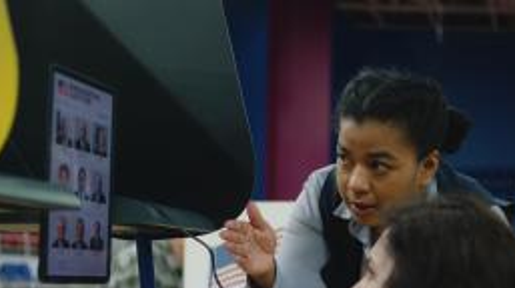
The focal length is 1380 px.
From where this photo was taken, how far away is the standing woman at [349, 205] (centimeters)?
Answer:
The standing woman at [349, 205] sits about 320.5 cm away.
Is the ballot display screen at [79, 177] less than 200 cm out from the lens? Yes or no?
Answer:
no
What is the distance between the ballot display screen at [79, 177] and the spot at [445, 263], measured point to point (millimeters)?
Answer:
Straight line: 757 mm.
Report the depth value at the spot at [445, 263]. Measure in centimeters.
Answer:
The spot at [445, 263] sits about 266.8 cm away.
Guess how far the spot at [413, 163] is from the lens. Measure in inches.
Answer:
126.8 in, roughly.
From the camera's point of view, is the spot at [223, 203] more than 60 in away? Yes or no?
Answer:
yes
